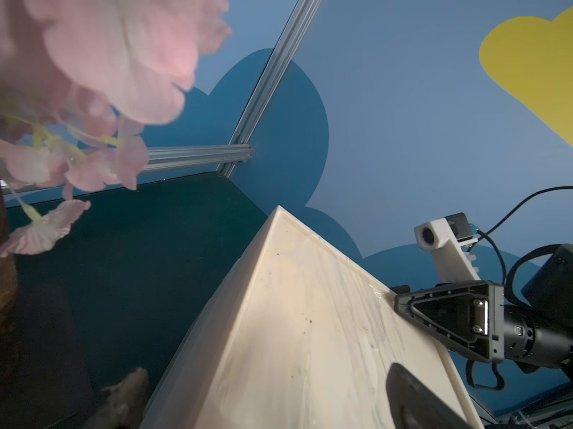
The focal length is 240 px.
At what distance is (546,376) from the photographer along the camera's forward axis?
585 millimetres

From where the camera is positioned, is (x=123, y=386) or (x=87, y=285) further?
(x=87, y=285)

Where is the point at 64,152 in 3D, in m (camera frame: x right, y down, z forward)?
(-0.093, -0.024, 0.095)

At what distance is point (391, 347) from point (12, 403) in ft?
1.043

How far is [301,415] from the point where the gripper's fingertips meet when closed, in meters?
0.029

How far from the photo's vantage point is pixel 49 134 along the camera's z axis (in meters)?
0.087

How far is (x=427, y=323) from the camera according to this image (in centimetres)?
23.3

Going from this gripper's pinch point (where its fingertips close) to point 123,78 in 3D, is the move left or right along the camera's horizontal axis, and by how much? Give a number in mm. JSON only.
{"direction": "left", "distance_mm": 26}

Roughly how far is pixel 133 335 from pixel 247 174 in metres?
0.497

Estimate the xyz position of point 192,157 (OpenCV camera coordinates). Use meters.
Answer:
(-0.205, -0.113, 0.509)

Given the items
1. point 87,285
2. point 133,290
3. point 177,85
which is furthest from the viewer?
point 133,290

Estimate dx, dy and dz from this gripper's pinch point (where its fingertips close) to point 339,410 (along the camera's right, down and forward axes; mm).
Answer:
(34, 33, 24)

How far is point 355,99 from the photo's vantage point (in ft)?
1.881

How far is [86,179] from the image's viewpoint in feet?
0.335

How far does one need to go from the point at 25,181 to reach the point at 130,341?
0.783 feet

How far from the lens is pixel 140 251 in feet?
1.138

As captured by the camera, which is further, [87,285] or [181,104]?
[87,285]

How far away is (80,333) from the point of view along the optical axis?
0.768 ft

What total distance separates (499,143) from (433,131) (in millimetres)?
114

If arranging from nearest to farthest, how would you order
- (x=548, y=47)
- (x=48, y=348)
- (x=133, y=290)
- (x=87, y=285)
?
(x=48, y=348), (x=87, y=285), (x=133, y=290), (x=548, y=47)

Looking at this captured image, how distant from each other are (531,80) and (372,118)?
25.7 cm

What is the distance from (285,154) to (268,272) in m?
0.525

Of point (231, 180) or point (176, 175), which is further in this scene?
point (231, 180)

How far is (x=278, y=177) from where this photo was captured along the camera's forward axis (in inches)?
26.34

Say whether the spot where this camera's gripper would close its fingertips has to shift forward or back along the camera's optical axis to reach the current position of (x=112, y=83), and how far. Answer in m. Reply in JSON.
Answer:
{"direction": "back", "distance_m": 0.042}

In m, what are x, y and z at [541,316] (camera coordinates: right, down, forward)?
(0.259, 0.098, 0.264)

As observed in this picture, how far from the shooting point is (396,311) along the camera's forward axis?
23.2 centimetres
